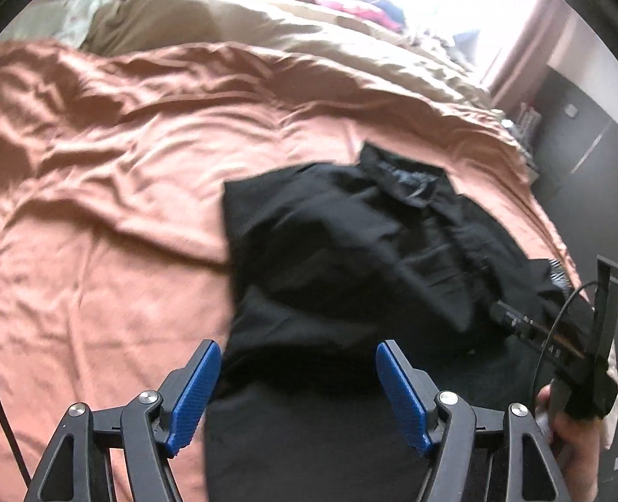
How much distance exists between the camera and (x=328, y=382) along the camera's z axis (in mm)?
186

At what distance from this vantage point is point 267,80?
0.448 m

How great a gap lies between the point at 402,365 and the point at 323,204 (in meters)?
0.171

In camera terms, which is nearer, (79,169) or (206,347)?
(206,347)

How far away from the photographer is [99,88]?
29.4 cm

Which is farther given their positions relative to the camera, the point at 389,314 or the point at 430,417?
the point at 389,314

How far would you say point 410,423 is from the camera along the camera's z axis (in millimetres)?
70

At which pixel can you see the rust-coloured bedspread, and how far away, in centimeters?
(77, 232), 20.2 centimeters

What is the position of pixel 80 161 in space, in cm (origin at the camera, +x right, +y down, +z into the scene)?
(-30.8, -13.2, 25.2)

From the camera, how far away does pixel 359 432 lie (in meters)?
0.167

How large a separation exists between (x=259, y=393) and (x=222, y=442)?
0.148 feet

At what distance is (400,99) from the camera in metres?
0.510

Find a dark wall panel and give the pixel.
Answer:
[590,145]

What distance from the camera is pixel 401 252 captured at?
0.284 meters

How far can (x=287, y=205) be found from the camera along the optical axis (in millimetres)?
251

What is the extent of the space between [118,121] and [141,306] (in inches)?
12.92

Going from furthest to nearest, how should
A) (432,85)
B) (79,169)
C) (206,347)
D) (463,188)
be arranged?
1. (432,85)
2. (463,188)
3. (79,169)
4. (206,347)

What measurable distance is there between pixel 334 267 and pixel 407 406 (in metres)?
0.140

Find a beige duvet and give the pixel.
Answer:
[207, 23]

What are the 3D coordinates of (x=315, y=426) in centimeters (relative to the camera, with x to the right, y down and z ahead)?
(0.7, 12.5, 16.4)
